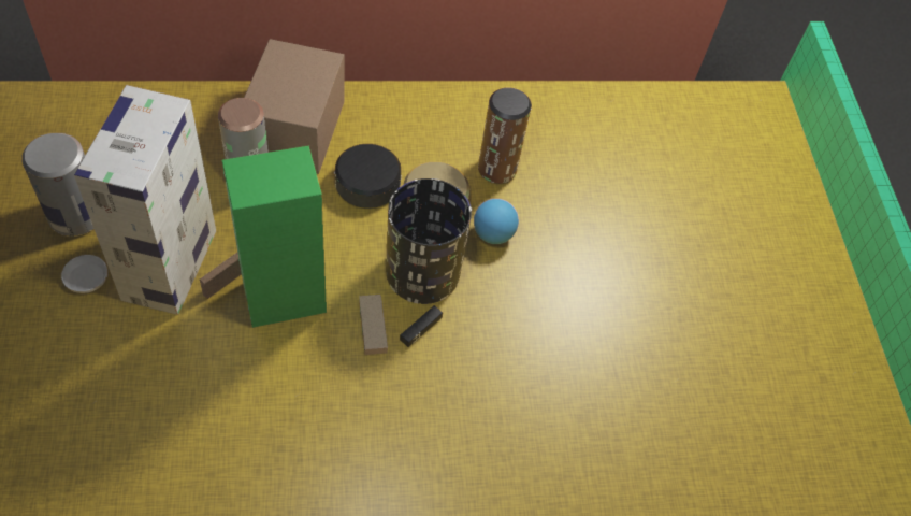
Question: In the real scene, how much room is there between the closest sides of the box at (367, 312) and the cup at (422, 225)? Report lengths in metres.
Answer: 0.02m

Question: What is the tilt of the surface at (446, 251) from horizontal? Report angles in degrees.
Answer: 90°

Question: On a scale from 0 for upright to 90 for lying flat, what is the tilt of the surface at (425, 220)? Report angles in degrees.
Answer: 1°

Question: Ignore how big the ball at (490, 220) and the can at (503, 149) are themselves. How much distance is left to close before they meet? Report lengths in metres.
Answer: 0.05m

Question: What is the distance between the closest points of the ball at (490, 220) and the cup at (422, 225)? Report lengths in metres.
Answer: 0.03m

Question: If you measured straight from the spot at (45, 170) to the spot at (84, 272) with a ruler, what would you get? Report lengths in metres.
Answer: 0.14m

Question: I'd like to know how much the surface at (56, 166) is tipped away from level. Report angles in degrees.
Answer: 1°

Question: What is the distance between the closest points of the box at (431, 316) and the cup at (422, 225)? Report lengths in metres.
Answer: 0.01m

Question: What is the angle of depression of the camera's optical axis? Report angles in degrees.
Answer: 56°

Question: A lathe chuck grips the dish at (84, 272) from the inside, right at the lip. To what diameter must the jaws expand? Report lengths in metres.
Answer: 0.05m

